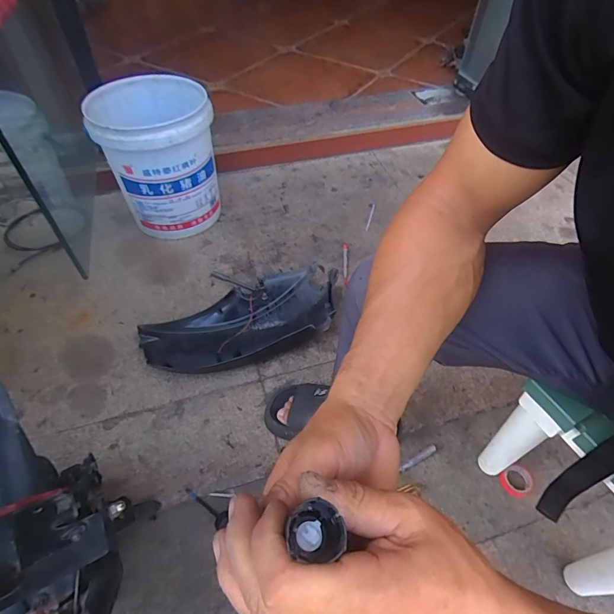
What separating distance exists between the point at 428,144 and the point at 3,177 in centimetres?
133.6

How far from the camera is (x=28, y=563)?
1.037 ft

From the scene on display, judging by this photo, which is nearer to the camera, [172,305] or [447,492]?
[447,492]

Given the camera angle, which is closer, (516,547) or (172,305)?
(516,547)

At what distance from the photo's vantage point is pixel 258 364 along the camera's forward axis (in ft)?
2.793

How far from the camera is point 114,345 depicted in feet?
2.868

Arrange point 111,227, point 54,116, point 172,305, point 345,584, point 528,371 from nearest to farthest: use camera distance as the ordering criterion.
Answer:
point 345,584
point 528,371
point 172,305
point 111,227
point 54,116

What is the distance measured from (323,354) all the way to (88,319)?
0.545 m

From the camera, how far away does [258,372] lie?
33.21 inches

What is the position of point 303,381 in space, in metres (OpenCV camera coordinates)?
(-0.008, 0.157, 0.831)

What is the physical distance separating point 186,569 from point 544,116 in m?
0.735

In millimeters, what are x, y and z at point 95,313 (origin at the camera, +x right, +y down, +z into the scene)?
(-493, 16, 913)

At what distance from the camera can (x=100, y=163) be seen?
114.3cm

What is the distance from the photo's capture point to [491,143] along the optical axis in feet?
0.913

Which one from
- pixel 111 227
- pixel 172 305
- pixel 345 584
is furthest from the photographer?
pixel 111 227

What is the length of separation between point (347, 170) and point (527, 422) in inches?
39.18

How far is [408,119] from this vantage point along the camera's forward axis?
1357 mm

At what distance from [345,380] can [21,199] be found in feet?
4.146

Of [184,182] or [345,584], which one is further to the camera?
[184,182]

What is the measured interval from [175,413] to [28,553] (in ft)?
1.559

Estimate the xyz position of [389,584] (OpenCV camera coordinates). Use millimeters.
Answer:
(33, 113, 160)

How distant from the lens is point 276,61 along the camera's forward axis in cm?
161.8

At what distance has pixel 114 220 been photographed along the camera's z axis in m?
1.124
